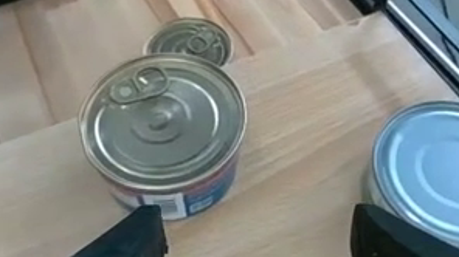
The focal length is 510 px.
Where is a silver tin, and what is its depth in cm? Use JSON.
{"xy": [194, 37], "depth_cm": 49.1}
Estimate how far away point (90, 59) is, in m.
0.54
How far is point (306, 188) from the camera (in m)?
0.28
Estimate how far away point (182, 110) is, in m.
0.26
